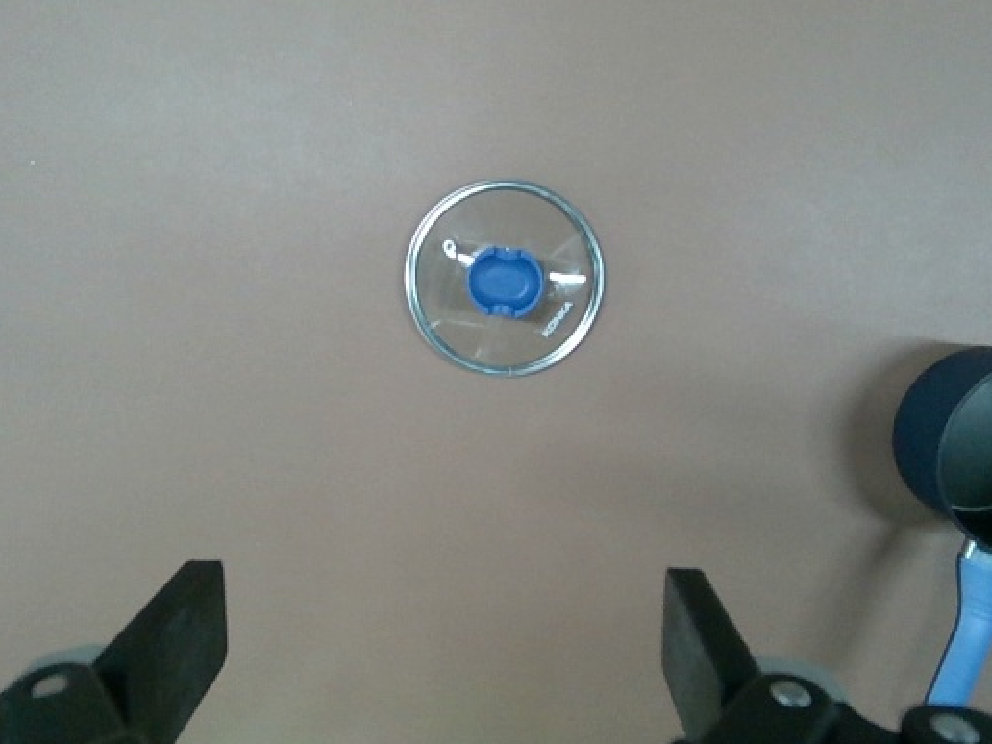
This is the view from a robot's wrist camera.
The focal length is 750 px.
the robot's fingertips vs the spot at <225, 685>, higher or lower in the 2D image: higher
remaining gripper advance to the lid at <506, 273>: 44.2 cm
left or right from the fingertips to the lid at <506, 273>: right
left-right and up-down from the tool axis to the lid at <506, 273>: 2.1 cm right, 6.8 cm up
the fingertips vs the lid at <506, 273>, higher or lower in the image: lower
